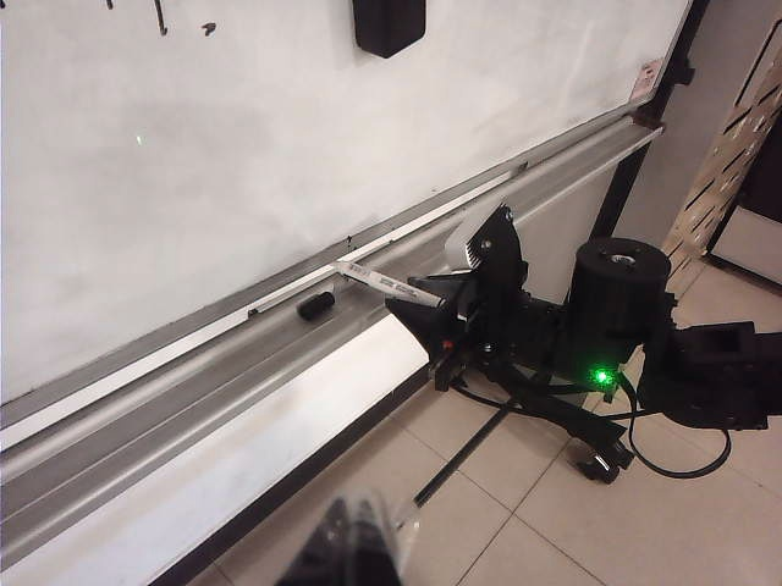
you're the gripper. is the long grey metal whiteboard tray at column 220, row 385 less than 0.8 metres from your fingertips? Yes
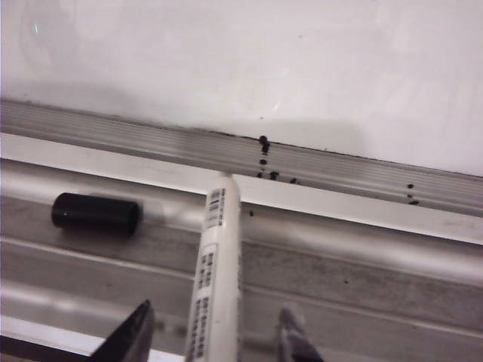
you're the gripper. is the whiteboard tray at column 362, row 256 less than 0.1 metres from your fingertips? Yes
